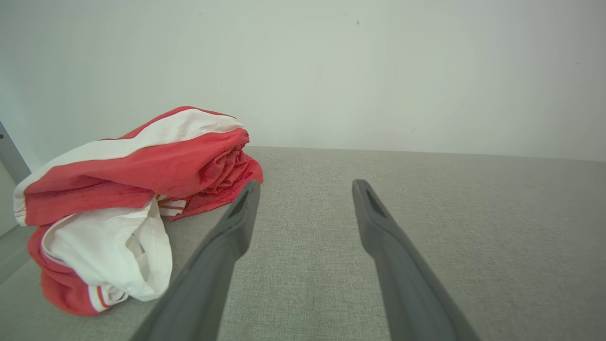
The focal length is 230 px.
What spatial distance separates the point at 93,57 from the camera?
56.8cm

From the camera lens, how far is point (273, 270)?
0.735ft

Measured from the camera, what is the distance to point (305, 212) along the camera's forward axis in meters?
0.291

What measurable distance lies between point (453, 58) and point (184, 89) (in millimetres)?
693

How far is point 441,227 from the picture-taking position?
270 mm

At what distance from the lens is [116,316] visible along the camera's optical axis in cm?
18.8

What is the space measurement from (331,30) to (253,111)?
10.87 inches

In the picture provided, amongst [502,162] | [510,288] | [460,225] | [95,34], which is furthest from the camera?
[95,34]

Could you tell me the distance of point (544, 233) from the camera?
26.5 cm

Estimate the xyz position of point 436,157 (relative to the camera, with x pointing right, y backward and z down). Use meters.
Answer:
(0.262, -0.452, -0.048)

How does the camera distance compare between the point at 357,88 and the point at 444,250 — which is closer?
the point at 444,250

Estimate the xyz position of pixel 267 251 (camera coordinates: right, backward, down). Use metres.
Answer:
(-0.040, -0.241, 0.075)

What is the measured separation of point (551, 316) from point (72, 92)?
104.9 cm

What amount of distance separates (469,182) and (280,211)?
304mm

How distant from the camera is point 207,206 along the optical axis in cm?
29.8

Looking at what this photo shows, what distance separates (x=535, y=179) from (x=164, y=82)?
0.843 m

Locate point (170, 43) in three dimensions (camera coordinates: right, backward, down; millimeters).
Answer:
(-335, -551, -344)

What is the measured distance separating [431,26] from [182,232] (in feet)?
2.165

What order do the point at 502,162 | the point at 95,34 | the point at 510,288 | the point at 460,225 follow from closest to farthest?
the point at 510,288
the point at 460,225
the point at 502,162
the point at 95,34

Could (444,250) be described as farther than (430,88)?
No

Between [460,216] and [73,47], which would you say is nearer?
[460,216]

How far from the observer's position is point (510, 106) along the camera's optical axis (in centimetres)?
59.2

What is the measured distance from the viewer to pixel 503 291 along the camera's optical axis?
20.7 centimetres
